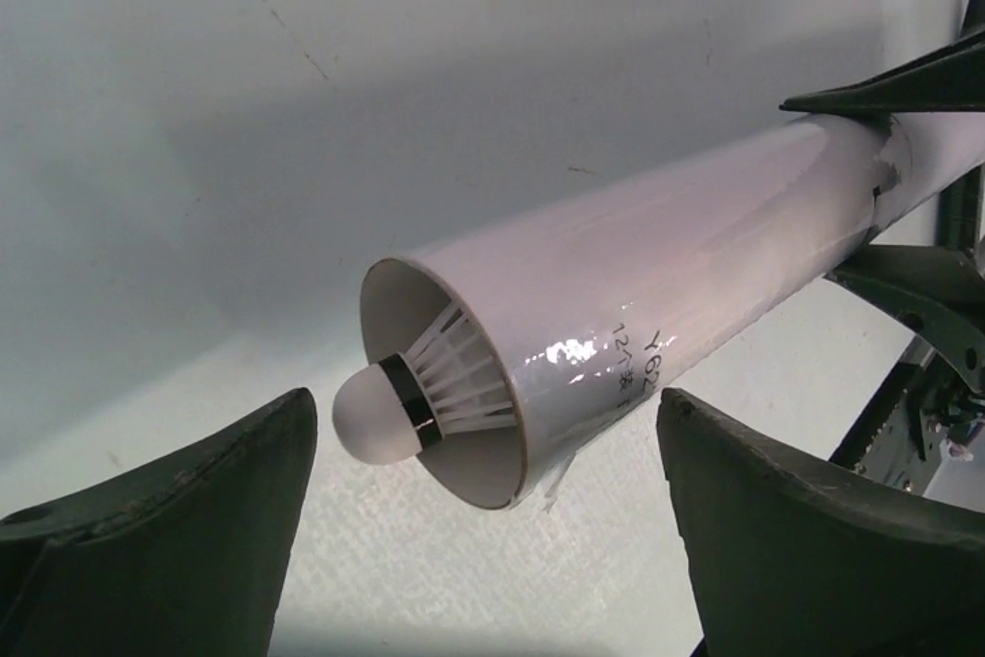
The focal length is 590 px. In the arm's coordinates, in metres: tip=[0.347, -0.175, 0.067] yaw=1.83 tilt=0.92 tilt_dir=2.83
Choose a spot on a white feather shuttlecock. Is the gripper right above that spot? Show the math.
White feather shuttlecock: pixel (389, 411)
Going straight down, the gripper lands at: (486, 400)
Gap right in the image ≈ -0.027 m
Gap up in the image ≈ 0.002 m
Image right, in the arm's axes = (cos(yaw), sin(yaw)) = (cos(1.83), sin(1.83)) = (-0.256, 0.967)
Image up, in the arm's axes = (-sin(yaw), cos(yaw)) = (-0.967, -0.256)
Move = gap right * image right + gap up * image up = -0.027 * (-0.256, 0.967) + 0.002 * (-0.967, -0.256) = (0.005, -0.027) m
Target = tip + move = (0.347, -0.175) + (0.005, -0.027) = (0.352, -0.202) m
Distance to move = sqrt(0.005^2 + (-0.027)^2) = 0.027 m
Lined up (within 0.02 m)? 0.027 >= 0.02, so no
